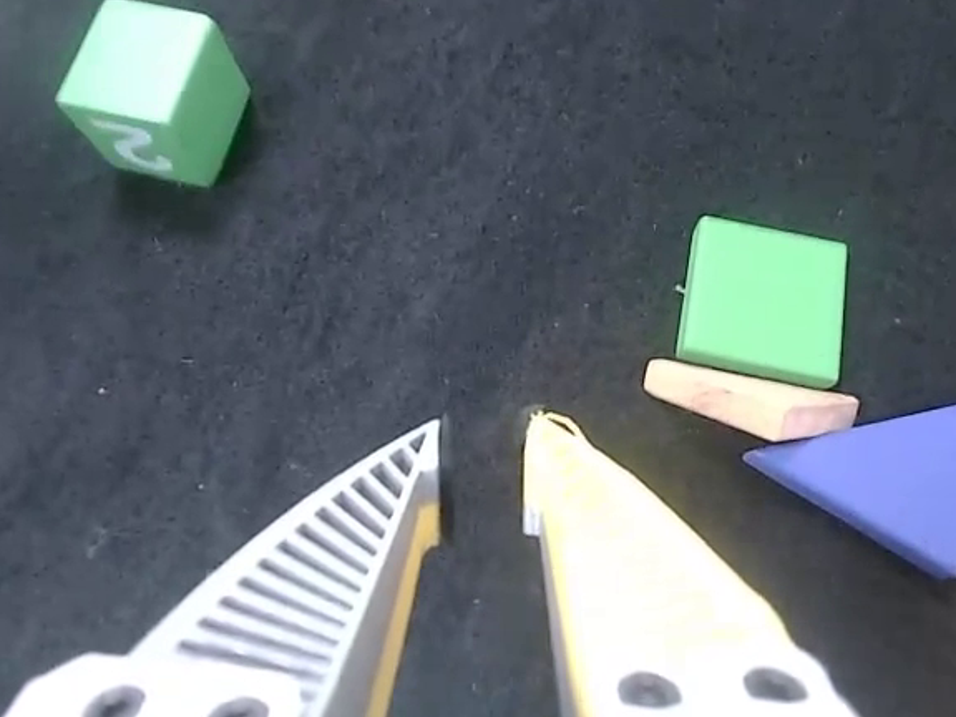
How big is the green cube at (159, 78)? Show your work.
True size ≈ 4.2 cm
Endpoints: (124, 170), (187, 10)
Apparent size = √((187 - 124)² + (170 - 10)²) = 172 px
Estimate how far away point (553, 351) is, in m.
0.17
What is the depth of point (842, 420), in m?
0.17
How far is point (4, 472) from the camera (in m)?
0.16
